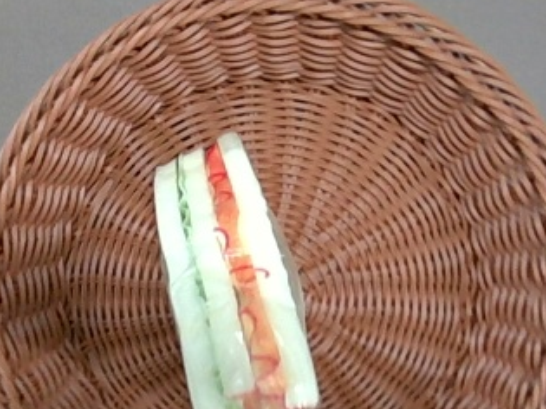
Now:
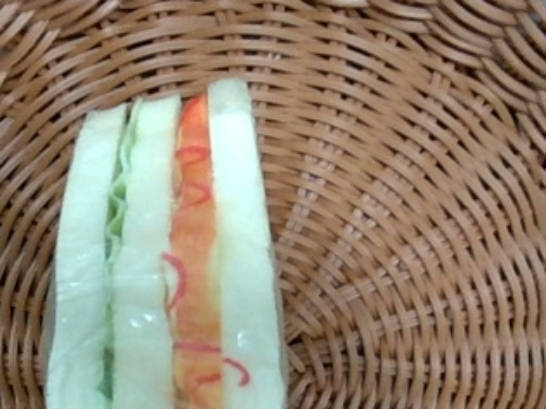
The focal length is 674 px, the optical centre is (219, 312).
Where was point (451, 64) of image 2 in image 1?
[354, 98]
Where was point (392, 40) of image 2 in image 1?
[318, 91]
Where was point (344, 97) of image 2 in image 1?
[297, 129]
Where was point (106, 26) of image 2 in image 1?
[157, 117]
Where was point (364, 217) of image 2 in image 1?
[323, 192]
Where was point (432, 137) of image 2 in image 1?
[352, 140]
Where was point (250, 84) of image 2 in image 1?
[243, 132]
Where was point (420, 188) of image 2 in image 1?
[351, 169]
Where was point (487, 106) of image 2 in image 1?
[380, 116]
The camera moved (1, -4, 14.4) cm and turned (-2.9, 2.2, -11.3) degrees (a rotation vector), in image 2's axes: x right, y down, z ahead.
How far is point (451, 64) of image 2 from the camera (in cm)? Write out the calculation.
In image 1: (354, 98)
Lens distortion: small
Corrected for the turn = (354, 98) rotated by (2.9, -2.2, 11.3) degrees = (372, 91)
Shift in x = 372 - 451 = -79 px
Pixels from centre = 372 - 219 = 153 px
Depth = (focal length * move right - pixels from centre * move ahead) / shift = (674 * 1 - 153 * 14.4) / (-79) = (674 - 2203.2) / (-79) = -1529.2 / (-79) = 19.4 cm
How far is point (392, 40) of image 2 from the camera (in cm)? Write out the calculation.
In image 1: (318, 91)
Lens distortion: small
Corrected for the turn = (318, 91) rotated by (2.9, -2.2, 11.3) degrees = (338, 76)
Shift in x = 338 - 392 = -54 px
Pixels from centre = 338 - 219 = 119 px
Depth = (focal length * move right - pixels from centre * move ahead) / shift = (674 * 1 - 119 * 14.4) / (-54) = (674 - 1713.6) / (-54) = -1039.6 / (-54) = 19.3 cm
